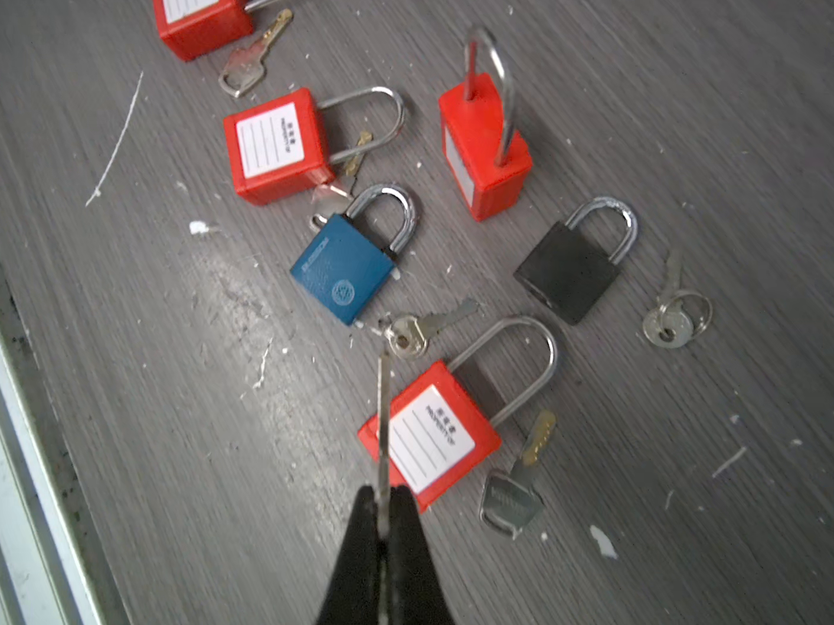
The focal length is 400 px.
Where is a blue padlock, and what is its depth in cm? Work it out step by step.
Position in the image: (343, 268)
Edges: (329, 219), (392, 270)
Span in pixels = √((392 - 329)² + (270 - 219)²) = 81 px
True span ≈ 3.6 cm
Distance from the camera = focal length × true span / span in pixels = 400 × 3.6 / 81 = 17.8 cm
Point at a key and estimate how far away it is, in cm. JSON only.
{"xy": [245, 69], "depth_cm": 21.6}
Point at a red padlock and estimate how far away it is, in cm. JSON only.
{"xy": [202, 5], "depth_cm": 20.3}
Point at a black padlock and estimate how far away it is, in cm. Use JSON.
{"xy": [568, 270], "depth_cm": 16.4}
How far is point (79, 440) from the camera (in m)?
0.21
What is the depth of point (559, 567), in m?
0.16
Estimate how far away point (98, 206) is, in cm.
22.5
